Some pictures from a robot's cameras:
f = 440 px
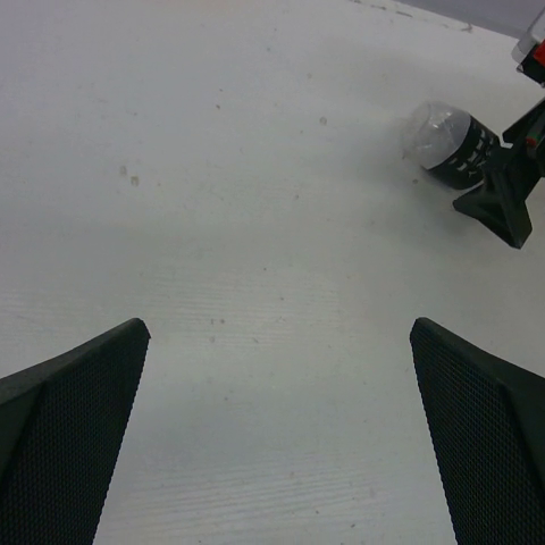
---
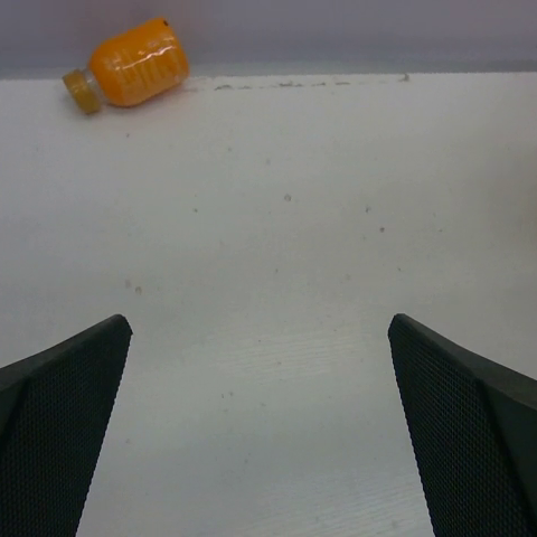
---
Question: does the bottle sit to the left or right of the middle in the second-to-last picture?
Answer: Right.

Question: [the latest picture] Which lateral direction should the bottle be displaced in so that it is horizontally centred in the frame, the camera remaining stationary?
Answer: Right.

